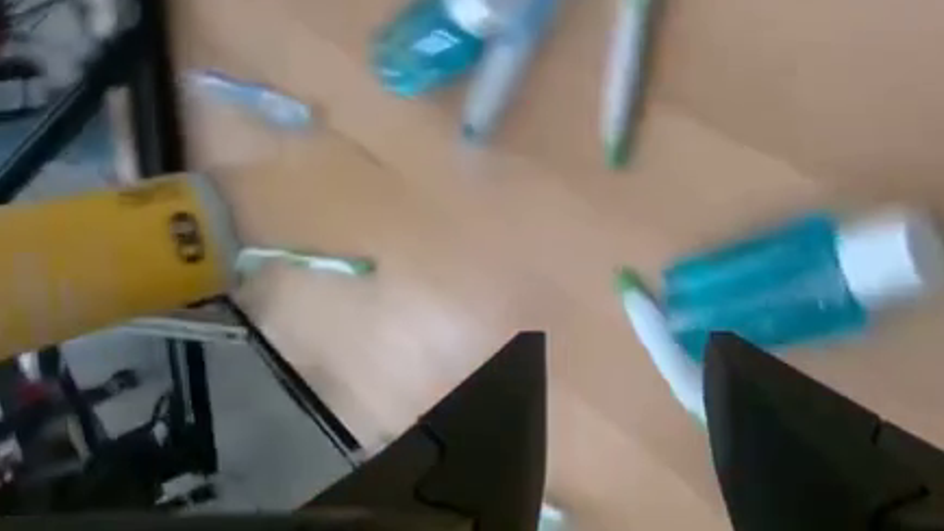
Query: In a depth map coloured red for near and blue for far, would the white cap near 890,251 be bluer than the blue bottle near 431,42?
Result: no
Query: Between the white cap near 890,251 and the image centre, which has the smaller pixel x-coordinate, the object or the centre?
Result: the centre
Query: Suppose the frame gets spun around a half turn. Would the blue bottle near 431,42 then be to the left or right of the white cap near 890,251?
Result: right
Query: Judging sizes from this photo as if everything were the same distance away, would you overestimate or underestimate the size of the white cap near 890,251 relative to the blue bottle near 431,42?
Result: overestimate
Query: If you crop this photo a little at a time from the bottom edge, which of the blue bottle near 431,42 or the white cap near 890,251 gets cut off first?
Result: the white cap
